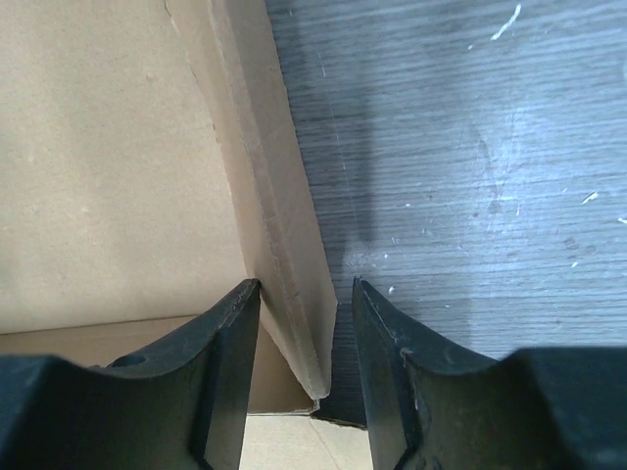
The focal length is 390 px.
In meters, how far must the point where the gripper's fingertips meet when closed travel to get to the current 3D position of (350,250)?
0.035

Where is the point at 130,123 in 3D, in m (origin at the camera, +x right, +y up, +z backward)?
(-0.077, 0.050, -0.167)

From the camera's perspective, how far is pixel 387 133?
5.92 inches

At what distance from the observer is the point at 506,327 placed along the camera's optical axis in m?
0.176

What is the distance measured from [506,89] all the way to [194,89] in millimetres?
119

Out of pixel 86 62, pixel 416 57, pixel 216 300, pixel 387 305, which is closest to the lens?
pixel 387 305

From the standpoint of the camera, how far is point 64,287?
21.3 cm

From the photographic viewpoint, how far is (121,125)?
168mm

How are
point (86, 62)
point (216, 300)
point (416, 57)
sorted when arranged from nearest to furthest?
point (416, 57)
point (86, 62)
point (216, 300)

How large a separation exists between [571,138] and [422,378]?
0.423ft

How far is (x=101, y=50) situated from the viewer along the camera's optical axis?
0.156 meters

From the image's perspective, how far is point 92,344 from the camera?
0.214m

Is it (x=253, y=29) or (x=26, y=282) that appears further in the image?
(x=26, y=282)

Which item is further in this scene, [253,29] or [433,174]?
[433,174]

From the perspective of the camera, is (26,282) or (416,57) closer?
(416,57)

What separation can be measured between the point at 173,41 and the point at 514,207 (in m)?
0.150

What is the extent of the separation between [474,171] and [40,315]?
0.247 meters

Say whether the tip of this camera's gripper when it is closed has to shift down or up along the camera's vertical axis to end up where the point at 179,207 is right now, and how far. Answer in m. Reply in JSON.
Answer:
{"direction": "up", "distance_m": 0.033}

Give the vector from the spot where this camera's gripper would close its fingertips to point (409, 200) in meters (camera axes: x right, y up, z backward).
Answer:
(0.044, 0.034, -0.010)

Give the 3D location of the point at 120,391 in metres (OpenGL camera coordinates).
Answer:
(-0.023, -0.019, -0.047)

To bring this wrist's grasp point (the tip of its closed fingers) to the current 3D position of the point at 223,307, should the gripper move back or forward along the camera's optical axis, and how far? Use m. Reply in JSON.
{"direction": "back", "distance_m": 0.038}

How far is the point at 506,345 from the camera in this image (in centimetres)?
17.9

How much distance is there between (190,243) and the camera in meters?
0.186

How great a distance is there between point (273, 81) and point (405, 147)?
56 mm

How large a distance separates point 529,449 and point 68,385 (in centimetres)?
4.6

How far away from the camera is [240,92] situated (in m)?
0.119

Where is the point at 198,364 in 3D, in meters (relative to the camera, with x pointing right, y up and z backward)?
(-0.021, -0.024, -0.072)
